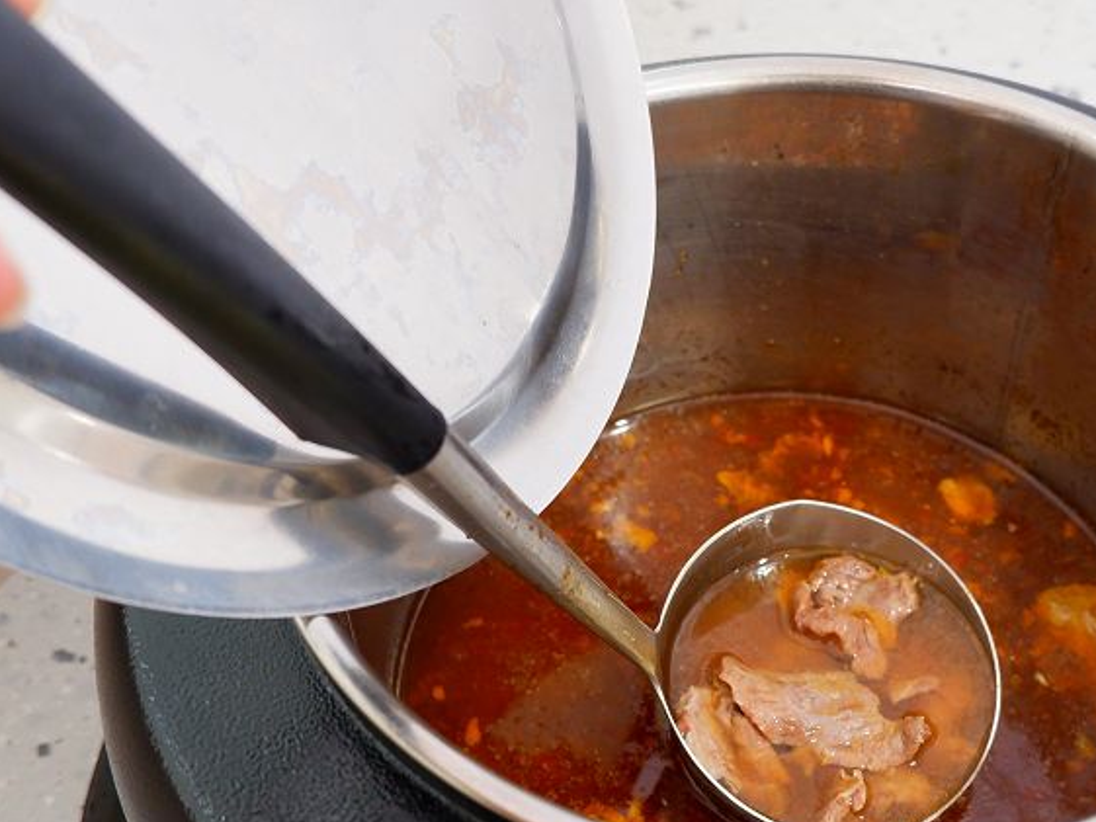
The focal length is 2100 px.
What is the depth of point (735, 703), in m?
0.539
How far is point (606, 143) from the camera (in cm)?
49.7
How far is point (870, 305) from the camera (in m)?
0.620
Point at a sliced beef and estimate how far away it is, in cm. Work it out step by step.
Pixel: (823, 715)
Edge pixels: (717, 674), (919, 750)
Apparent span = sqrt((919 - 717)^2 + (750 - 674)^2) = 216 px
Physical span ≈ 5.5 cm
Depth = focal length * physical span / apparent span = 2100 * 5.5 / 216 = 53.5 cm
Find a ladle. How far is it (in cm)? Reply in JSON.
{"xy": [254, 293], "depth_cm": 35.3}
